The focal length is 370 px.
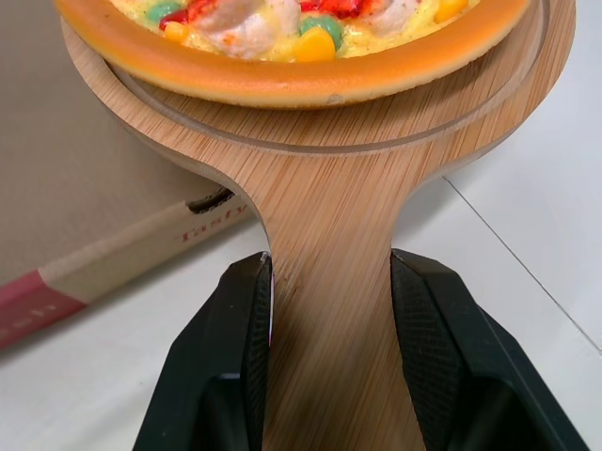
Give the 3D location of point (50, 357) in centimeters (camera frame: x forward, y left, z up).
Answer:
(14.0, 9.6, -5.0)

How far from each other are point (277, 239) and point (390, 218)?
0.103 feet

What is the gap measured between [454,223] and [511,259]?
36 millimetres

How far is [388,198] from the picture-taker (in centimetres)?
10.3

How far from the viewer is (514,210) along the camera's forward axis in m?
0.213

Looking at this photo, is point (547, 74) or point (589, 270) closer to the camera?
point (547, 74)

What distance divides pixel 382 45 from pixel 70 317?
15.3 cm

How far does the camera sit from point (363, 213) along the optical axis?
10.1 centimetres

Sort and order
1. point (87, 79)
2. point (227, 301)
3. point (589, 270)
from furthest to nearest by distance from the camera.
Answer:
point (589, 270)
point (87, 79)
point (227, 301)

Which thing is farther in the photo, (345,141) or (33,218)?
(33,218)

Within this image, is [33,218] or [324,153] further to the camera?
[33,218]

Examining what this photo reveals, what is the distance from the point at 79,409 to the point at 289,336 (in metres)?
0.102

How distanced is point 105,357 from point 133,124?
0.092 m

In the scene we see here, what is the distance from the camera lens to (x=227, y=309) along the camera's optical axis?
6.9 cm

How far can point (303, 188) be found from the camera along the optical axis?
4.09 inches

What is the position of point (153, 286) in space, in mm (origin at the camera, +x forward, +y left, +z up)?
(158, 63, -25)

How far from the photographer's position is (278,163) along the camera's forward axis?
10.7cm

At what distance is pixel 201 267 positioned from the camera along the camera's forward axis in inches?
6.50

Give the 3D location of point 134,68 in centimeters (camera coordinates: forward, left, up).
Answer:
(9.6, 4.4, 4.2)

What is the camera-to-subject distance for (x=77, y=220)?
157mm

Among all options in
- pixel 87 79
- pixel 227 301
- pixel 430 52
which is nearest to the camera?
pixel 227 301

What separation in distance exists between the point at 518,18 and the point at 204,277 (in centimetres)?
14.8

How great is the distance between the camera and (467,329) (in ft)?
0.208
